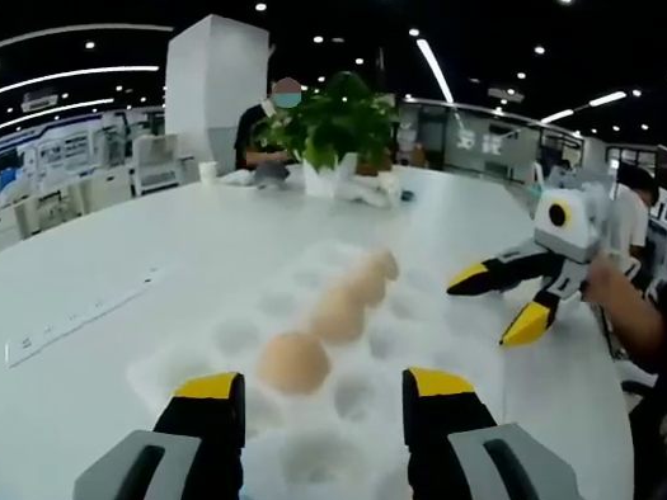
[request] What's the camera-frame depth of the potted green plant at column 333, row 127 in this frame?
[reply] Maybe 55.3 centimeters.
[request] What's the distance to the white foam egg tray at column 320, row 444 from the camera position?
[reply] 11.5 centimeters.
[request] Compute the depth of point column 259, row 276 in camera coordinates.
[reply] Roughly 33.2 centimeters.
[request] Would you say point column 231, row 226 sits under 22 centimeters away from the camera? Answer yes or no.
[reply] no
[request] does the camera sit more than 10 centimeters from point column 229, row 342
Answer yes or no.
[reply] yes
